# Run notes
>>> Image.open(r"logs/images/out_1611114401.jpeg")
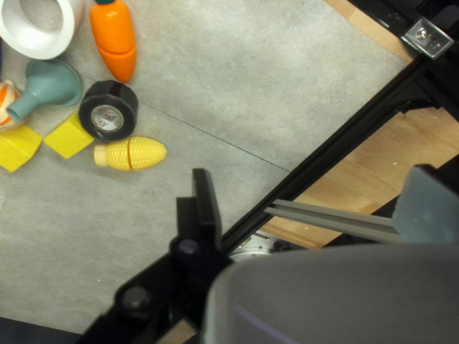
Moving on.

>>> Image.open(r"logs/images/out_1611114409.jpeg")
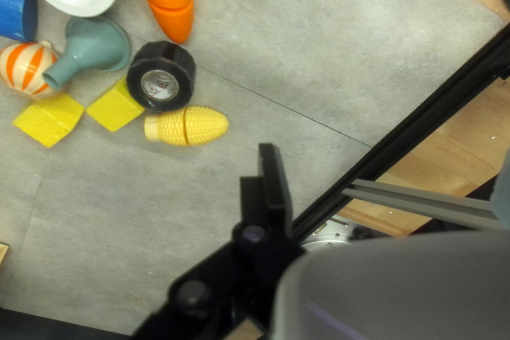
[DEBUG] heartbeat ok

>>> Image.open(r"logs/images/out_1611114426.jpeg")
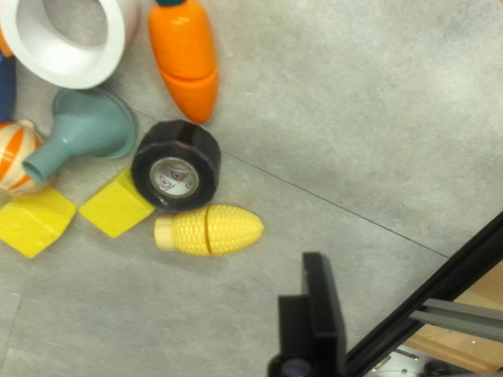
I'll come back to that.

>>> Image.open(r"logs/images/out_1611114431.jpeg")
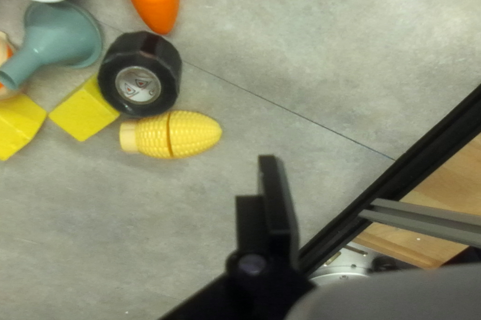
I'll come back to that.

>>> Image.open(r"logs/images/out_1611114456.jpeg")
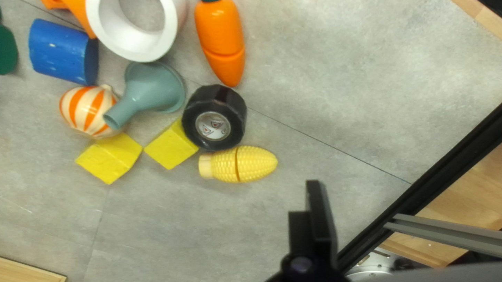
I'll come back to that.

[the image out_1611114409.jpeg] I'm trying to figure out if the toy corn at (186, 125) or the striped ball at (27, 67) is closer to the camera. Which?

the striped ball

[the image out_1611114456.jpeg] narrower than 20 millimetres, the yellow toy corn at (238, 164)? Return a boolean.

false

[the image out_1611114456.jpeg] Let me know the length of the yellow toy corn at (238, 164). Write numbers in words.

seventy-nine millimetres

